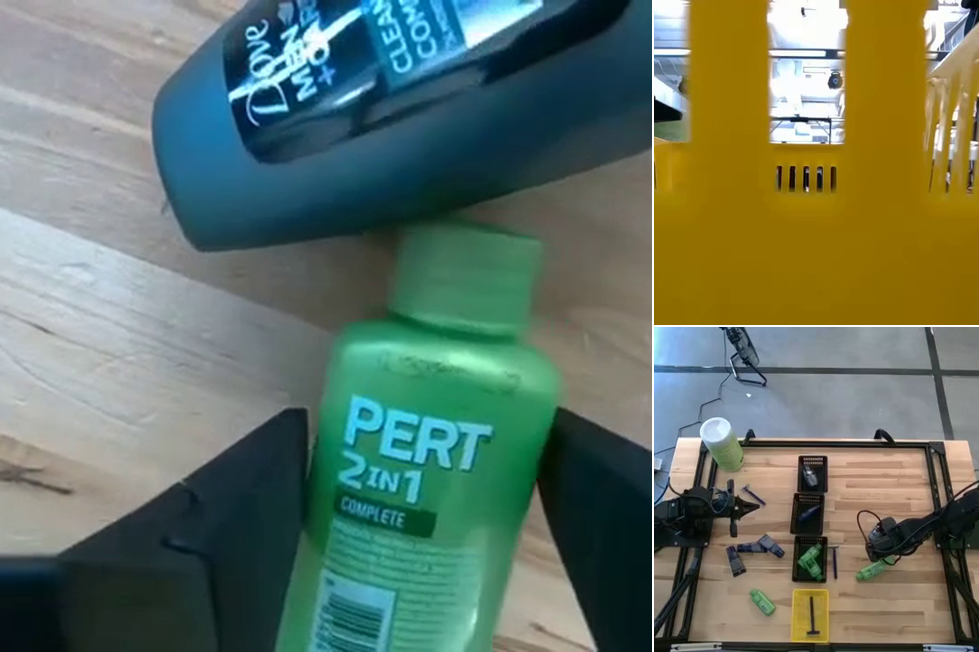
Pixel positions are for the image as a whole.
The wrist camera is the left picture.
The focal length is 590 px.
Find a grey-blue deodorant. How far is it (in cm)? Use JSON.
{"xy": [453, 91], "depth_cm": 7.0}
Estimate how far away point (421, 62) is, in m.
0.070
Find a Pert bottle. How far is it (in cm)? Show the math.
Position in the image: (429, 489)
Opposite edges: (319, 427), (538, 468)
Size in pixels = √((538 - 319)² + (468 - 427)²) = 223 px
Real size ≈ 3.5 cm
Depth = focal length · real size / size in pixels = 590 · 3.5 / 223 = 9.3 cm
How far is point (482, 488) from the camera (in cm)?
8.7
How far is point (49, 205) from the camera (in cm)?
10.9
